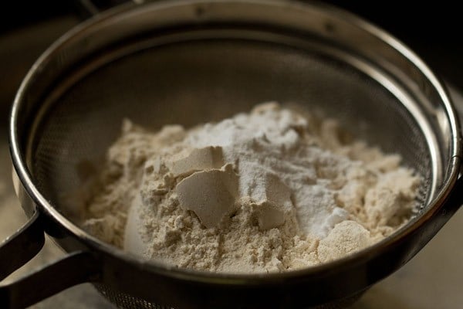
**Along the viewing direction, how far away is the dry ingredient pile seen at (248, 193)? Use millimetres. Format: JSON**
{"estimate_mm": 328}

**Along the viewing direction, how far away is the sieve mesh screen seen at (211, 99)? Use millimetres. Format: JSON**
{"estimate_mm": 440}

**What's the physical length of the sieve mesh screen seen at (211, 99)? Use millimetres. Format: JSON**
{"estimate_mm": 175}

**how big is the dry ingredient pile seen at (248, 193) lengthwise
Use millimetres. Format: JSON**
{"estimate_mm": 132}

